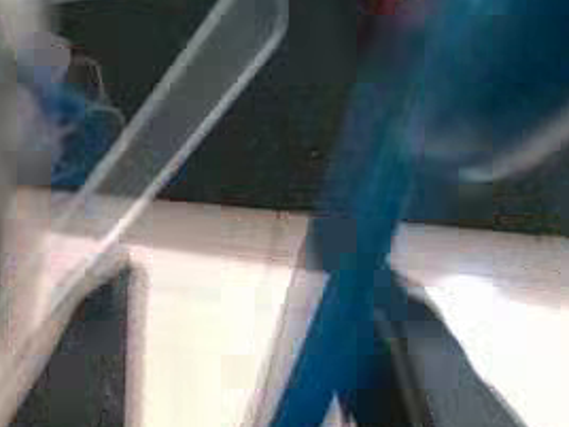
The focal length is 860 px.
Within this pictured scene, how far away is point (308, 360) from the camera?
0.086 m

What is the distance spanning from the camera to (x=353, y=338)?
0.088m

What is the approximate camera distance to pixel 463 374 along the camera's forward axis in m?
0.086

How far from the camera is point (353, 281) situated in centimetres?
8.9

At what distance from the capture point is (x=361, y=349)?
3.45 inches

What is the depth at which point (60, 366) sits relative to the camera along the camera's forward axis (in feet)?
0.269

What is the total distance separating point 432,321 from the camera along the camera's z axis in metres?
0.091
